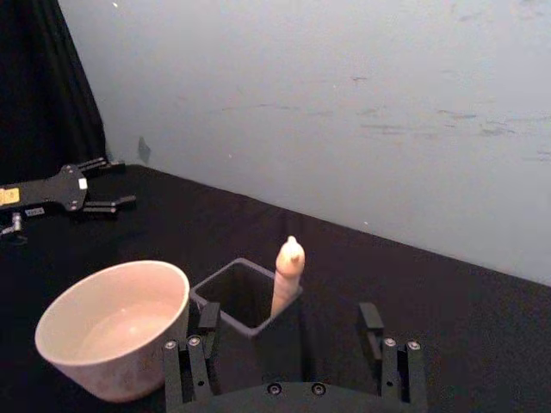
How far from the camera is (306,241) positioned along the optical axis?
0.498m

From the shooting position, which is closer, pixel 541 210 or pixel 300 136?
pixel 541 210

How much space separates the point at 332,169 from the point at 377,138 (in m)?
0.090

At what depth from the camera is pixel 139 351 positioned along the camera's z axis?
0.260 meters

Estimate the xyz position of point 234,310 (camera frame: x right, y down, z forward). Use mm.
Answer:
(-31, 82, 268)

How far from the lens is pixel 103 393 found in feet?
0.904

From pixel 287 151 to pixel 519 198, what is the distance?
12.67 inches

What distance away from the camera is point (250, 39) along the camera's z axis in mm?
512

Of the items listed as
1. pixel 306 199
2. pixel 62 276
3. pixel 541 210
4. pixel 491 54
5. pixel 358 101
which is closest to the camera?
pixel 491 54

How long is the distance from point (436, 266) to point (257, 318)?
259 mm

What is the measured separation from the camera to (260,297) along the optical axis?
25.4 cm

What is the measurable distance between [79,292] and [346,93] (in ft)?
1.277

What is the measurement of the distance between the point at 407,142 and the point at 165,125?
541mm

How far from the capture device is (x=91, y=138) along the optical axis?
38.06 inches

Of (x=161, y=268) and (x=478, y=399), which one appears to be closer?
(x=478, y=399)

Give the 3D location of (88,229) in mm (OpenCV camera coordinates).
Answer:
(-332, 40, 603)

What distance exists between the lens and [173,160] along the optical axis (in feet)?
2.626

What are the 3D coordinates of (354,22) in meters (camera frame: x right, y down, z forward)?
(0.096, -0.220, 0.402)

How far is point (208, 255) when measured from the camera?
1.612 feet

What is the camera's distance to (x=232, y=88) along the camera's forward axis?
57.7 cm

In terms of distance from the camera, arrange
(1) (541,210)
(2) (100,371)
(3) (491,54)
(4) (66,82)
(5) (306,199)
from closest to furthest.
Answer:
(2) (100,371) → (3) (491,54) → (1) (541,210) → (5) (306,199) → (4) (66,82)

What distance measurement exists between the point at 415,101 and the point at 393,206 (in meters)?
0.144

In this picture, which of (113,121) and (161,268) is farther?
(113,121)
